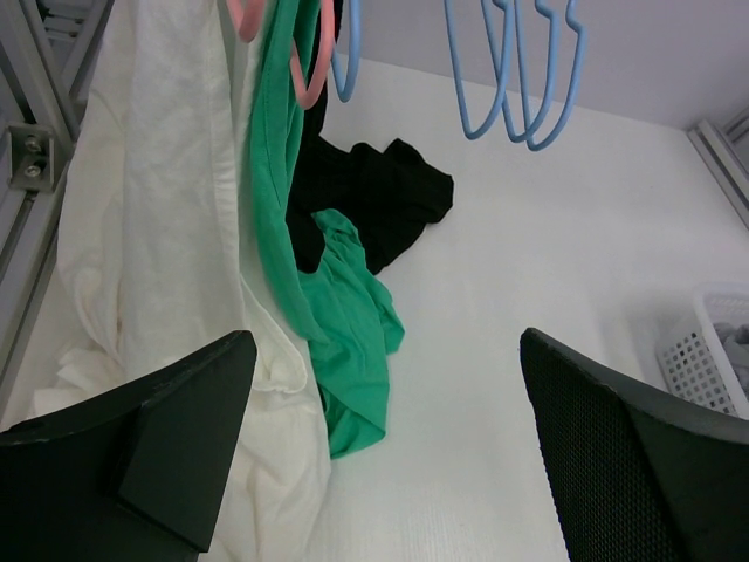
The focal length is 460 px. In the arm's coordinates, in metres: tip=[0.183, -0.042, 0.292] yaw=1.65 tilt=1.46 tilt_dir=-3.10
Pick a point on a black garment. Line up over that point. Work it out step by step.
Black garment: at (391, 193)
Where the gripper would land: (293, 474)
Offset right in the image ≈ 0.080 m
Offset up in the image ≈ 0.312 m
Image right, in the arm's axes = (cos(yaw), sin(yaw)) = (cos(1.65), sin(1.65)) = (-0.079, 0.997)
Image up, in the arm's axes = (-sin(yaw), cos(yaw)) = (-0.997, -0.079)
Move = offset right × image right + offset up × image up = 0.080 × (-0.079, 0.997) + 0.312 × (-0.997, -0.079) = (-0.317, 0.055) m
Goal = tip + move = (0.183, -0.042) + (-0.317, 0.055) = (-0.134, 0.013) m
Distance to move = √((-0.317)² + 0.055²) = 0.322 m
Lined up to begin with (within 0.02 m)? 0.322 ≥ 0.02, so no
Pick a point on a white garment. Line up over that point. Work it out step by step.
White garment: at (149, 266)
Where the gripper would land: (293, 474)
Offset right in the image ≈ -0.099 m
Offset up in the image ≈ 0.068 m
Image right, in the arm's axes = (cos(yaw), sin(yaw)) = (cos(1.65), sin(1.65)) = (-0.079, 0.997)
Image up, in the arm's axes = (-sin(yaw), cos(yaw)) = (-0.997, -0.079)
Move = offset right × image right + offset up × image up = -0.099 × (-0.079, 0.997) + 0.068 × (-0.997, -0.079) = (-0.060, -0.104) m
Goal = tip + move = (0.183, -0.042) + (-0.060, -0.104) = (0.123, -0.146) m
Distance to move = √((-0.060)² + (-0.104)²) = 0.120 m
Lined up to begin with (within 0.02 m)? 0.120 ≥ 0.02, so no
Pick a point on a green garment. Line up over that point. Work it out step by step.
Green garment: at (336, 307)
Where the gripper would land: (293, 474)
Offset right in the image ≈ 0.020 m
Offset up in the image ≈ 0.133 m
Image right, in the arm's axes = (cos(yaw), sin(yaw)) = (cos(1.65), sin(1.65)) = (-0.079, 0.997)
Image up, in the arm's axes = (-sin(yaw), cos(yaw)) = (-0.997, -0.079)
Move = offset right × image right + offset up × image up = 0.020 × (-0.079, 0.997) + 0.133 × (-0.997, -0.079) = (-0.134, 0.009) m
Goal = tip + move = (0.183, -0.042) + (-0.134, 0.009) = (0.049, -0.033) m
Distance to move = √((-0.134)² + 0.009²) = 0.134 m
Lined up to begin with (within 0.02 m)? 0.134 ≥ 0.02, so no
